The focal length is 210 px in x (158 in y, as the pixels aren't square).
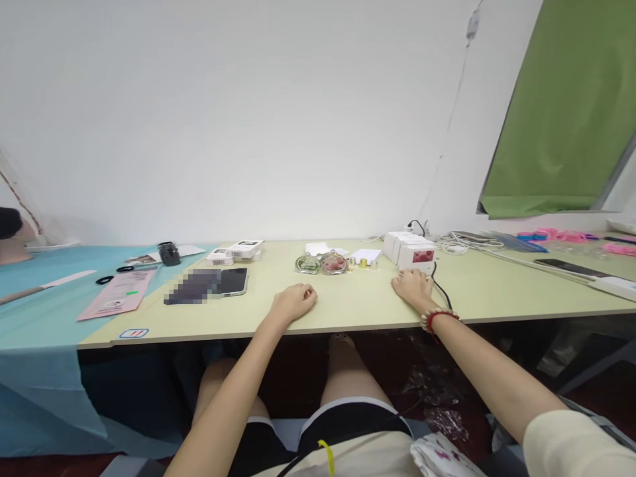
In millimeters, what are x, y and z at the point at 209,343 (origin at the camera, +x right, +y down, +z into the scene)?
(-298, 379, 563)

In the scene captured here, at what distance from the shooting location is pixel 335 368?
0.54 metres

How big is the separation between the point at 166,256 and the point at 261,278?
12.77 inches

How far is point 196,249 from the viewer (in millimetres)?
753

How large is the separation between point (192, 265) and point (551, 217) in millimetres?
1541

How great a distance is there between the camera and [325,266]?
1.860 feet

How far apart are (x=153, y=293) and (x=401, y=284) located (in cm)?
55.0

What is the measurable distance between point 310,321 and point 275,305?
0.07 metres

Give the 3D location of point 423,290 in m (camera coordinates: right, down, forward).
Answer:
(0.222, 0.145, 0.454)

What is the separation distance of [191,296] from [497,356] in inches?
20.01

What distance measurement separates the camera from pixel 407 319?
0.40 metres

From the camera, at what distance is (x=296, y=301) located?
0.39 metres

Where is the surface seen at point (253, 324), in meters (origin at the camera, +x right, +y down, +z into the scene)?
(-0.121, 0.210, 0.384)

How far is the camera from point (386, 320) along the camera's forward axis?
0.39 m

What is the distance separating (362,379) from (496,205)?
107.3cm

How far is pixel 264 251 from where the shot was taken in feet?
2.46

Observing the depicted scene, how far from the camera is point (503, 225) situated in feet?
3.16

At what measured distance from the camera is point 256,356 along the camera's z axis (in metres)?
0.30
